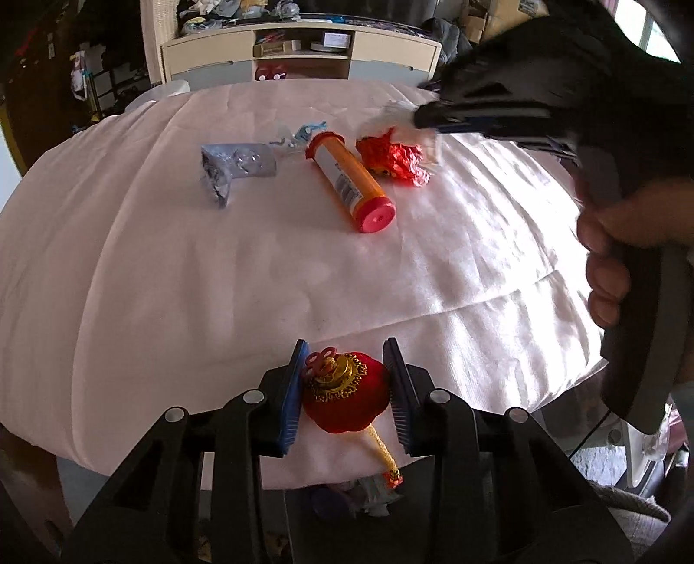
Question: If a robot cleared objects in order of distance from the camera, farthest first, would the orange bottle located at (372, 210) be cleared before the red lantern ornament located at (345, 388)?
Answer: yes

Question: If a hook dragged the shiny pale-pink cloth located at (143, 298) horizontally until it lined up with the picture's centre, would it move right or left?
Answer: right

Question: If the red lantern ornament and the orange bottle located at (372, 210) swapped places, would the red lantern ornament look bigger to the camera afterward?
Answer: no

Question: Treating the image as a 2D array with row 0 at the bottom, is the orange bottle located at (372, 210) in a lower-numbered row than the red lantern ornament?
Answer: no

